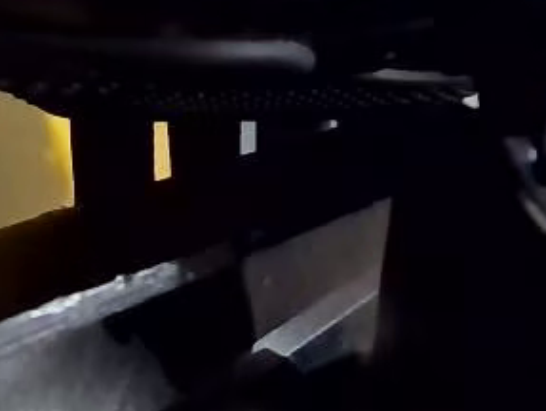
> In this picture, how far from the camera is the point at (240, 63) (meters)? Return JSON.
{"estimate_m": 0.060}
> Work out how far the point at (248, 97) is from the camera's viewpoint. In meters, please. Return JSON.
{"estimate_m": 0.076}
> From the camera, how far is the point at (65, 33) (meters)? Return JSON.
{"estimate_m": 0.053}
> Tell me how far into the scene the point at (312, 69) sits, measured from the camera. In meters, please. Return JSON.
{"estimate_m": 0.065}
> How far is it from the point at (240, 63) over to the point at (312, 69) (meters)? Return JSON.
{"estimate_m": 0.009}
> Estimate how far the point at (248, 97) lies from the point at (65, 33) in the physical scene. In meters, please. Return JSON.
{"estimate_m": 0.028}
